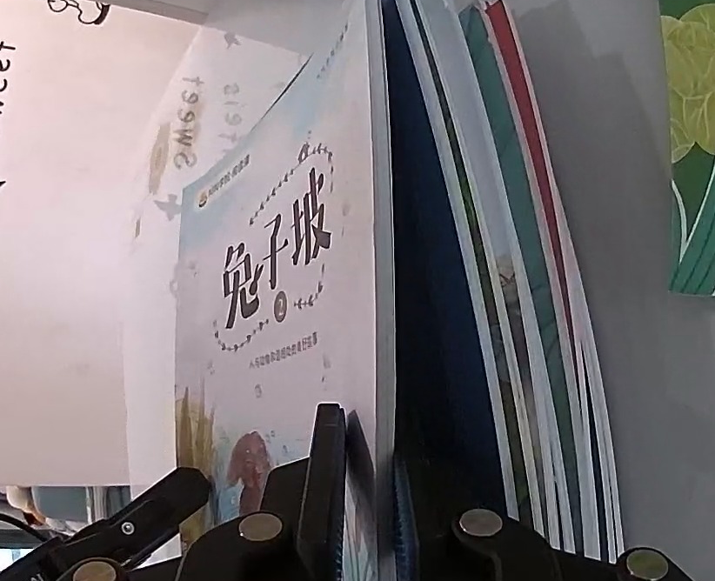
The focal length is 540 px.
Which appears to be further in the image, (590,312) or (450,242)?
(590,312)

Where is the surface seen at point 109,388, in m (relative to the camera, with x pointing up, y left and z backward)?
(-0.264, 0.662, -1.310)

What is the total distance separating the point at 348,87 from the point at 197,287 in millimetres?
125

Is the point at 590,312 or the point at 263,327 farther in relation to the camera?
the point at 263,327

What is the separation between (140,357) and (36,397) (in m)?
0.891

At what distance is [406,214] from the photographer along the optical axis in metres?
0.131

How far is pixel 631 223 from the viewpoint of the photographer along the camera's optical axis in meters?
0.130

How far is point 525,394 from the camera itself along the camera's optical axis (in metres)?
0.109

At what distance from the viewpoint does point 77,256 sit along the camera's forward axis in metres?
1.354

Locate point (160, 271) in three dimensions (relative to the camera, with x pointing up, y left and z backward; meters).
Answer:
(0.018, 0.194, -0.503)

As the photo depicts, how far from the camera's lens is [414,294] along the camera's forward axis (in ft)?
0.418

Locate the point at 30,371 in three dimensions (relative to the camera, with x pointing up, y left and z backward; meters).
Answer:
(-0.215, 0.852, -1.201)

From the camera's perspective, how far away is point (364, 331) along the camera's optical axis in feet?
0.402

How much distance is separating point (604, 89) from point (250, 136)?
0.138m

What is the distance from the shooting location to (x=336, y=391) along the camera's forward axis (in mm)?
130

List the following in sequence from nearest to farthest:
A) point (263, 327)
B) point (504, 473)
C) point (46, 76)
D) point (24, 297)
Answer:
point (504, 473) < point (263, 327) < point (24, 297) < point (46, 76)

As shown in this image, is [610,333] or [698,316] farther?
[610,333]

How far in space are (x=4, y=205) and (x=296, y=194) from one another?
4.864ft

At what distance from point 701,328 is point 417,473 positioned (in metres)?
0.080

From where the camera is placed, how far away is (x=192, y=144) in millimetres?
450

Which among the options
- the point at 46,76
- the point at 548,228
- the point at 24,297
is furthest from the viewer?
the point at 46,76

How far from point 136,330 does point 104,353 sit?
86.9 centimetres

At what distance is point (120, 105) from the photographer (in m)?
1.552
